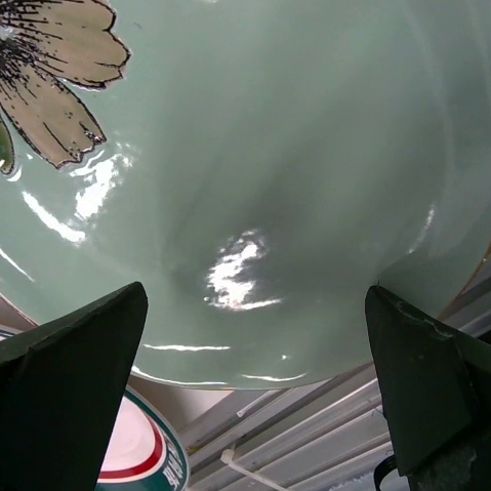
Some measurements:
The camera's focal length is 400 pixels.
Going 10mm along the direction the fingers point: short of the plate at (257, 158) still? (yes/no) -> Yes.
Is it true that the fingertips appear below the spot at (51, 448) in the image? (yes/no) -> No.
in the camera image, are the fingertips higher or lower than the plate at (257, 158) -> Lower.
